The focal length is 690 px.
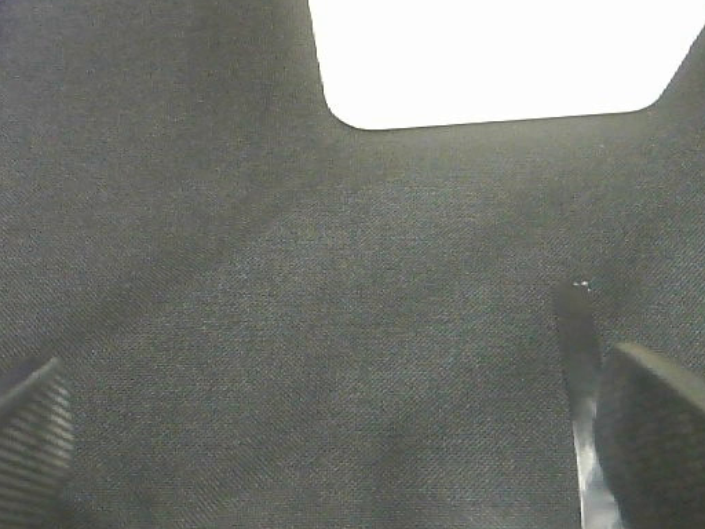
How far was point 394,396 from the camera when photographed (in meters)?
0.331

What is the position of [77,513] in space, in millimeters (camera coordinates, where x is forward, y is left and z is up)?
(297, 116, -105)

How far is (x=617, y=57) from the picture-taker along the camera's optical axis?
0.380m

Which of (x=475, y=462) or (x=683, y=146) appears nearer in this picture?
(x=475, y=462)

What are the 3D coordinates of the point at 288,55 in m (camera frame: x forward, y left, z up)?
(0.471, 0.045, 0.145)

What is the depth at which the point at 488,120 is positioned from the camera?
0.429m

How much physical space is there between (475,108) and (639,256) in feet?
0.412

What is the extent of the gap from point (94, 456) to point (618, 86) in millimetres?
342

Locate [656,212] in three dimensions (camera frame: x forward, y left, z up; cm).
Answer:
(39.3, -16.9, 2.9)

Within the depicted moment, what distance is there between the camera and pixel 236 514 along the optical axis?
0.299 m

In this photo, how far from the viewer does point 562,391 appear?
335 millimetres

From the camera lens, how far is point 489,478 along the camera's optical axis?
1.020ft

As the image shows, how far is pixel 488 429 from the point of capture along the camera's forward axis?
0.324 m

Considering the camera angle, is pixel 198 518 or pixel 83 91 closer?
pixel 198 518

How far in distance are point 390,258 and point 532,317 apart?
7.9cm

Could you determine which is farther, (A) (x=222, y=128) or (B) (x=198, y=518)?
(A) (x=222, y=128)

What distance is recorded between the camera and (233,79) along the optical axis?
0.457 meters

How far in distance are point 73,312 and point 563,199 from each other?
27.5 cm

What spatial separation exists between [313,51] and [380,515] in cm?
31.1

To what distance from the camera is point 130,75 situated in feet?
1.497

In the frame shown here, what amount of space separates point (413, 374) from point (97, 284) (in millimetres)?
171
